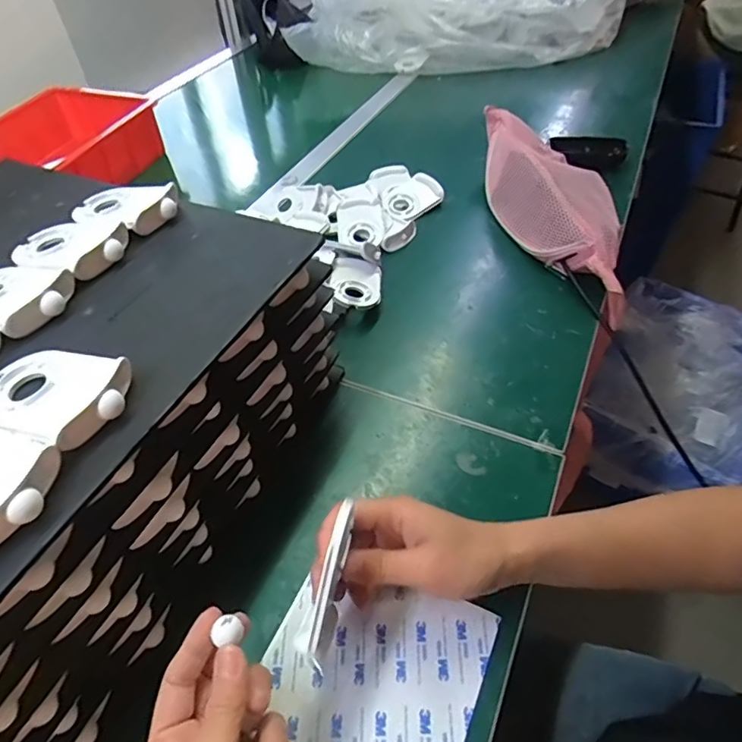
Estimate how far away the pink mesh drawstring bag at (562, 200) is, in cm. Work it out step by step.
Edge pixels: (487, 107), (621, 294)
True span ≈ 28.6 cm
Apparent span = sqrt((621 - 487)^2 + (294 - 107)^2) = 230 px
Focal length ≈ 510 px
Distance from the camera = focal length * true span / apparent span = 510 * 28.6 / 230 = 63.4 cm
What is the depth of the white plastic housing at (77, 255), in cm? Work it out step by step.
Edge pixels: (11, 252), (125, 249)
True span ≈ 8.5 cm
Apparent span = sqrt((125 - 11)^2 + (252 - 249)^2) = 114 px
Distance from the camera = focal length * true span / apparent span = 510 * 8.5 / 114 = 38.0 cm
